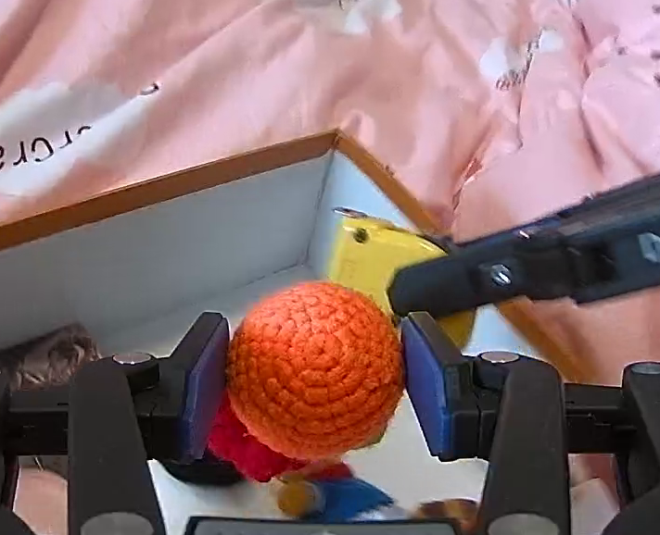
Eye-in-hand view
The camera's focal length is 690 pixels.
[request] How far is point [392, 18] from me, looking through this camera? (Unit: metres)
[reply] about 0.701 metres
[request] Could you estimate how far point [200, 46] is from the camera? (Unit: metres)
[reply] about 0.526 metres
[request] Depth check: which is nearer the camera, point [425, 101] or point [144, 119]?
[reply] point [144, 119]
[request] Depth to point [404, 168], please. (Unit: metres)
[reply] about 0.531 metres
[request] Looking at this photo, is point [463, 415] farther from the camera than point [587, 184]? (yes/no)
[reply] no
